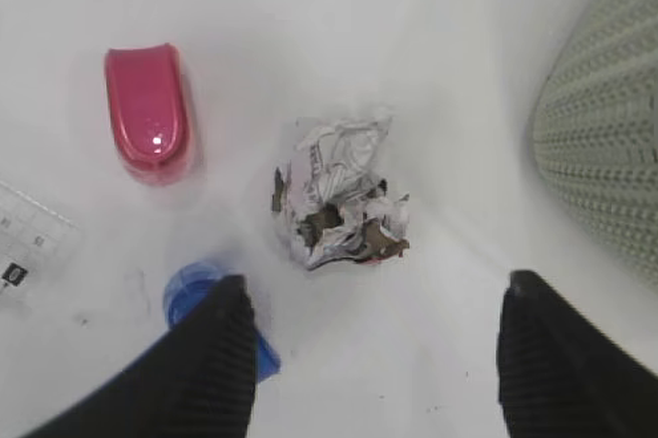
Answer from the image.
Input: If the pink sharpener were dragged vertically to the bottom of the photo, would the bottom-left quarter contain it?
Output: Yes.
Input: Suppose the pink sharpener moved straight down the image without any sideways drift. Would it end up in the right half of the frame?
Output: No.
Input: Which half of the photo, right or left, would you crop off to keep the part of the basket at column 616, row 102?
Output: Left.
